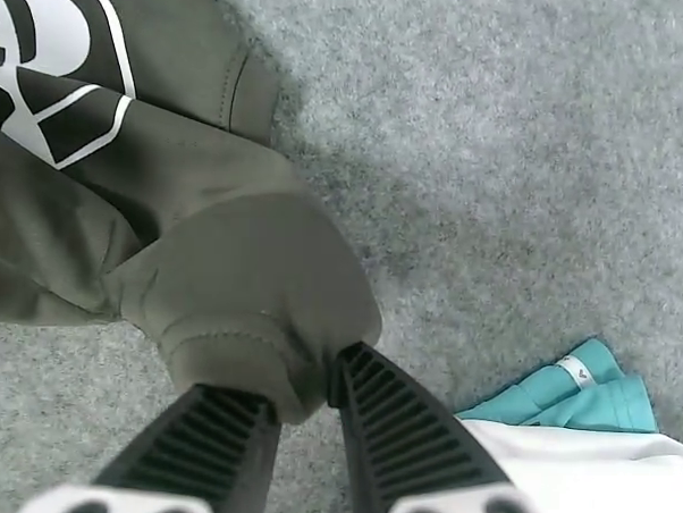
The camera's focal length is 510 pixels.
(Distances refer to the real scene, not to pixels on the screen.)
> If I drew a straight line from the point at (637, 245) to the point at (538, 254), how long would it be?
Straight line: 6.5 centimeters.
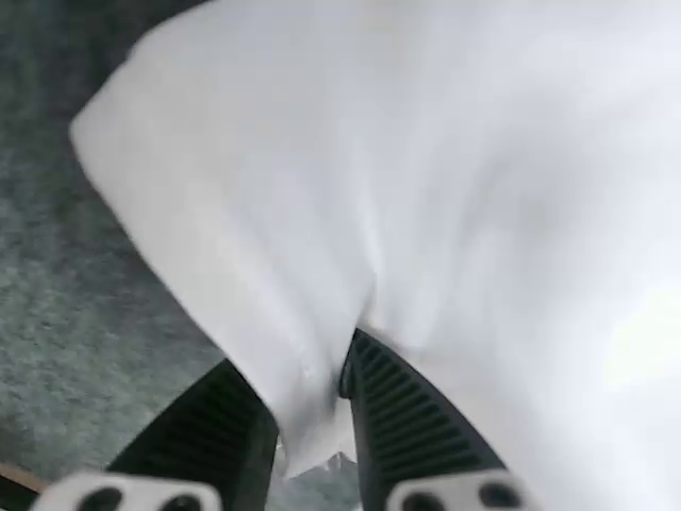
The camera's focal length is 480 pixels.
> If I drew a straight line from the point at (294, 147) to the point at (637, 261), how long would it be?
Straight line: 9.9 centimeters.
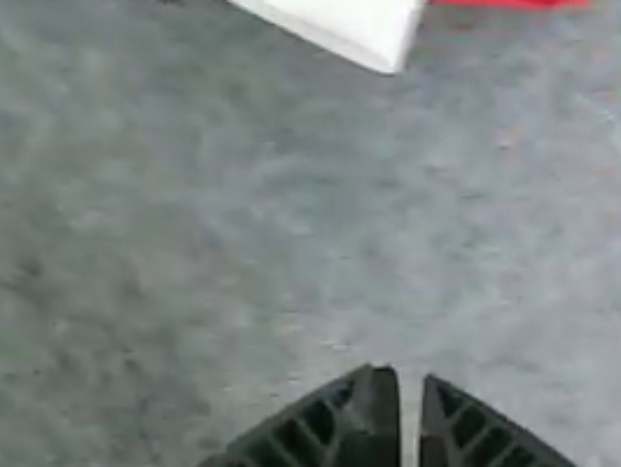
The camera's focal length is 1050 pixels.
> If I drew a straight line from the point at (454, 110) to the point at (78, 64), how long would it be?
Straight line: 8.9 centimeters.
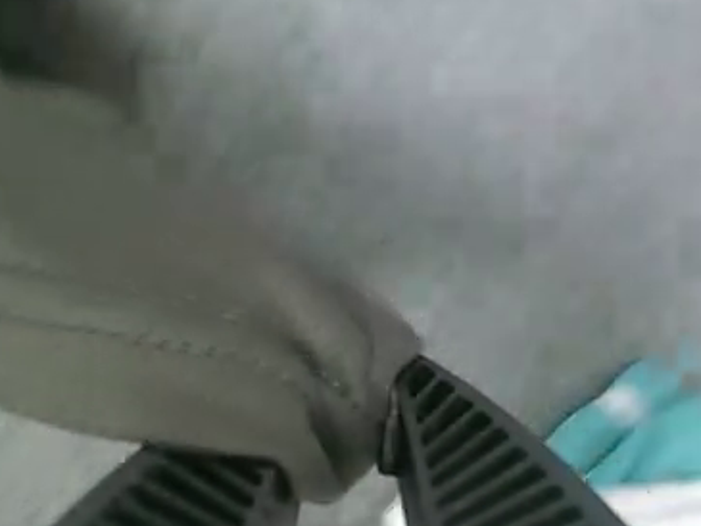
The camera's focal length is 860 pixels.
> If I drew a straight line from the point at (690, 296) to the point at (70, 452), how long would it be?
Straight line: 25.5 centimeters.
